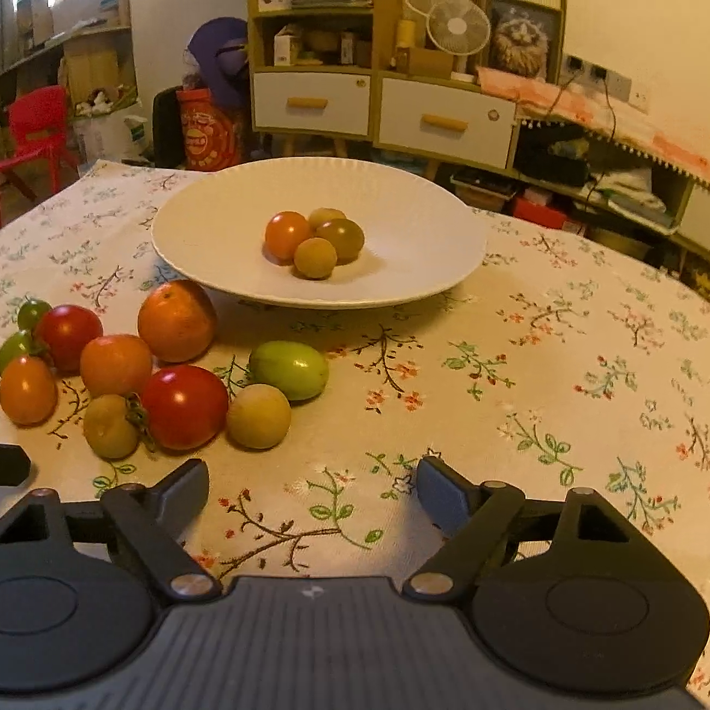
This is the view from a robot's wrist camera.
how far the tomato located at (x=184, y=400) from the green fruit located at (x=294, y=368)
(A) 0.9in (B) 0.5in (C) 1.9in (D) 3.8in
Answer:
C
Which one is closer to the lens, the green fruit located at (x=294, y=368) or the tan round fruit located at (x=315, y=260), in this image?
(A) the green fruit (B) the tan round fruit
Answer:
A
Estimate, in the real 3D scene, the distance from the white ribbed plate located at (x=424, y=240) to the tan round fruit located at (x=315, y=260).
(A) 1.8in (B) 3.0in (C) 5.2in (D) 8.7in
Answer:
B
